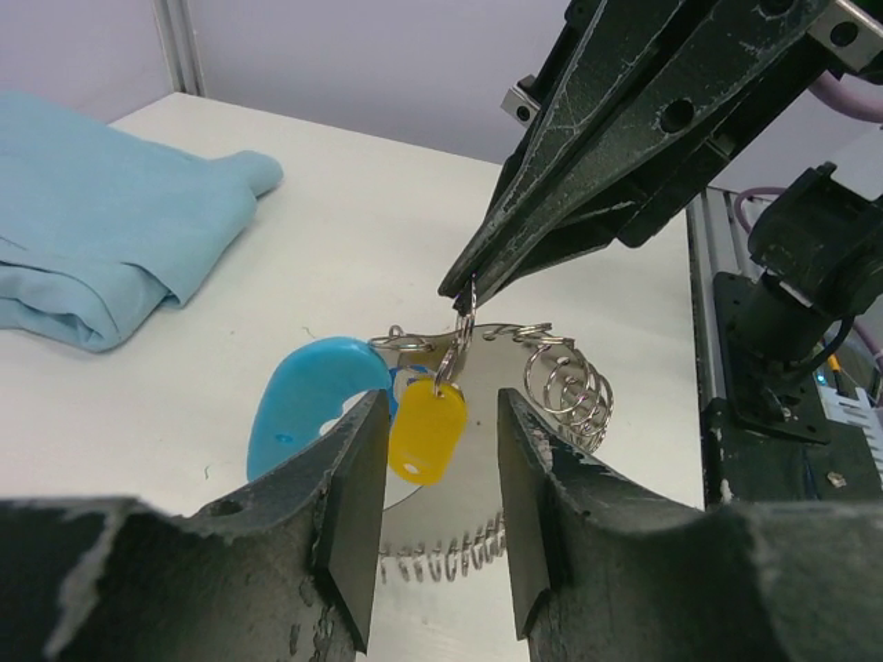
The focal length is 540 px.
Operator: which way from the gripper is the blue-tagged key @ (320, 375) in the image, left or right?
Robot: left
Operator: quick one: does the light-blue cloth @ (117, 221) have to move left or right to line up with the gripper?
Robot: right
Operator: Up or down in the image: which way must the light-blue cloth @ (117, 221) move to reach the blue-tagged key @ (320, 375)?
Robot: down
